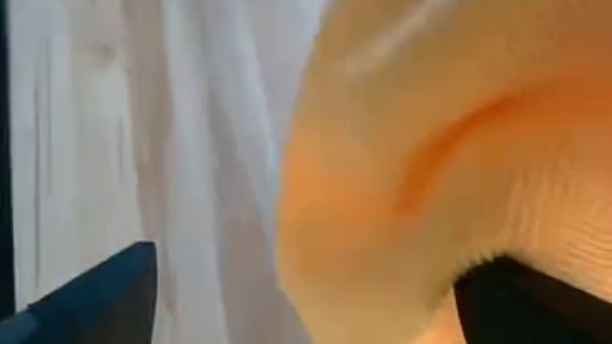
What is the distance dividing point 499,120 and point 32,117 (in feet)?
1.141

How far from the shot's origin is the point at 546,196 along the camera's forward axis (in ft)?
0.328

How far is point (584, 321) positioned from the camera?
74 mm

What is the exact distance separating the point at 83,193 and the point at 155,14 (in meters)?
0.129

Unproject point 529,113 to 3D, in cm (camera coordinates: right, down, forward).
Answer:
(4.1, -1.1, 10.1)

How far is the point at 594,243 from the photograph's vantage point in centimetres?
10.2

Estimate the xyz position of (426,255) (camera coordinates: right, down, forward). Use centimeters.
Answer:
(2.4, 1.7, 11.0)

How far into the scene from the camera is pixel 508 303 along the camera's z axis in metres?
0.088

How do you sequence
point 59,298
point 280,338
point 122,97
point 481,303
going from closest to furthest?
point 59,298, point 481,303, point 280,338, point 122,97

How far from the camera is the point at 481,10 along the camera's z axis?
96mm

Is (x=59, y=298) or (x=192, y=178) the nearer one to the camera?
(x=59, y=298)

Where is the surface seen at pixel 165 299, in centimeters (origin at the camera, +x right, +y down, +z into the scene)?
(-7.9, 7.2, 29.7)

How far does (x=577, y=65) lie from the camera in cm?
9.9

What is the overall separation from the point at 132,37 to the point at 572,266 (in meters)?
0.325

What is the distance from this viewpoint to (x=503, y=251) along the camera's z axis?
0.330ft

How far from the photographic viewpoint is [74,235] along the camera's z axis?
326 millimetres

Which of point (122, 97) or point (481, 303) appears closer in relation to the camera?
point (481, 303)

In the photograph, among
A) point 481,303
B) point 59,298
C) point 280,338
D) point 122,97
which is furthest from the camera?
point 122,97

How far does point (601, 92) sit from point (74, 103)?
1.093 ft

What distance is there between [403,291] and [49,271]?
0.278 metres

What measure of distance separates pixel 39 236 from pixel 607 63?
1.082 ft

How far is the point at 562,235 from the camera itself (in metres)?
0.101
